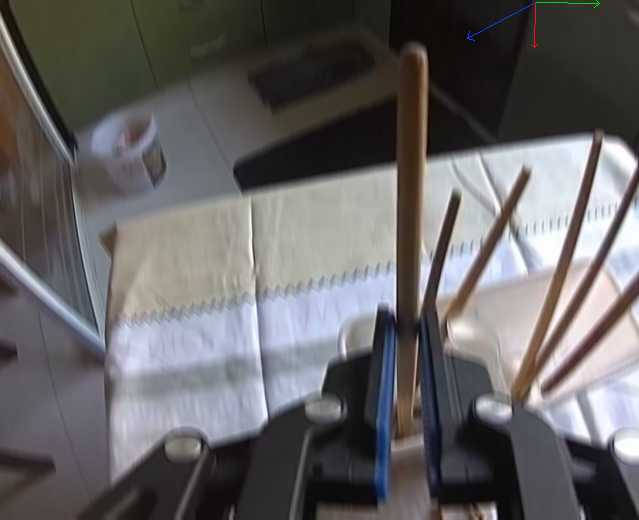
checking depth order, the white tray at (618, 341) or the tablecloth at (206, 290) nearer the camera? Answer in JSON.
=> {"answer": "white tray"}
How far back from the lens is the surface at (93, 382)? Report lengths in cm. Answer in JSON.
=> {"answer_cm": 110.8}
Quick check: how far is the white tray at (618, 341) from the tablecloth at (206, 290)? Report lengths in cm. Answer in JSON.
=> {"answer_cm": 33.0}
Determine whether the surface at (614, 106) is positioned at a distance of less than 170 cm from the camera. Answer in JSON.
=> {"answer": true}
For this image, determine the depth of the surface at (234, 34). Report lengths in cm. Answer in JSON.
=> {"answer_cm": 154.1}
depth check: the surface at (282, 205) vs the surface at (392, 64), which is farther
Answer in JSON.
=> {"answer": "surface at (392, 64)"}
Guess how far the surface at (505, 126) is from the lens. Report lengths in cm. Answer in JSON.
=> {"answer_cm": 121.6}
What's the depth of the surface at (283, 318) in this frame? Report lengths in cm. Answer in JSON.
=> {"answer_cm": 37.7}
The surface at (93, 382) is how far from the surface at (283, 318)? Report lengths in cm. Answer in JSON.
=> {"answer_cm": 100.0}
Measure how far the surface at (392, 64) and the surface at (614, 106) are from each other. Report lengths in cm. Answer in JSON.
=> {"answer_cm": 103.8}
